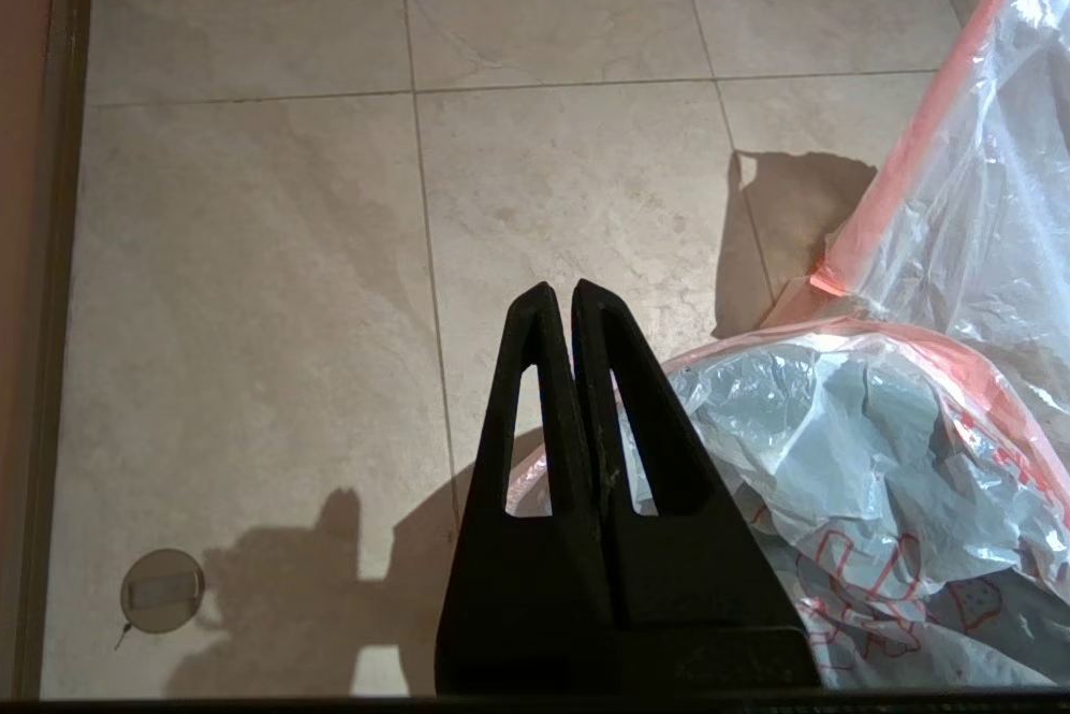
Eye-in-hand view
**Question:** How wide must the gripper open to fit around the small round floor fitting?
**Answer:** 6.2cm.

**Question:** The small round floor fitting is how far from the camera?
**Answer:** 52.3cm.

